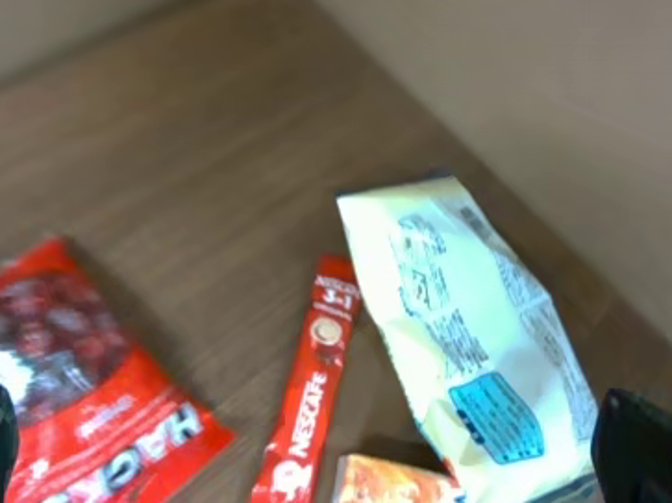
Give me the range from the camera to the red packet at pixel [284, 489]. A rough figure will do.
32 centimetres
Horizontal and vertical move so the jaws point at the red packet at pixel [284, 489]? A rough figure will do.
left 1 centimetre, down 20 centimetres
